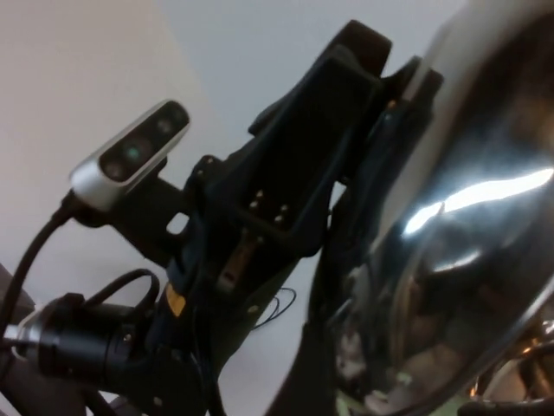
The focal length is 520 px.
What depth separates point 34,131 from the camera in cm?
76.5

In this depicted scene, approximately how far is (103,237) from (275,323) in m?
0.34

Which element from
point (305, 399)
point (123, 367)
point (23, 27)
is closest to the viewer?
point (305, 399)

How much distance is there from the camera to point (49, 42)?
2.350ft

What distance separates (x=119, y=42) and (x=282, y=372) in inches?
24.90

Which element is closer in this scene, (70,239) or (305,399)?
(305,399)

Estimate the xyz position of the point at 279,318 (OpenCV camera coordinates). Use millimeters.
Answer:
(7, 180, 954)

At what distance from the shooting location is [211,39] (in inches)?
28.87

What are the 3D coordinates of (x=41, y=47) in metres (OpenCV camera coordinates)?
(-0.316, -0.234, 0.719)

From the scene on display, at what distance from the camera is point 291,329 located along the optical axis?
96.2 centimetres

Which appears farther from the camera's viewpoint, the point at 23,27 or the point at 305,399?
the point at 23,27

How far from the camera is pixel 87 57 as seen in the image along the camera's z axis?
2.385ft

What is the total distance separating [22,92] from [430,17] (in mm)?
564

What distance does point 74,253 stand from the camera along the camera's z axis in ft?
2.71

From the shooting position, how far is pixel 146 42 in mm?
725

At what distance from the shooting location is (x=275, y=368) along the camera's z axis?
98.4cm

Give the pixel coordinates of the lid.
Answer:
(467, 217)

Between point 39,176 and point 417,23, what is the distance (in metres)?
0.58
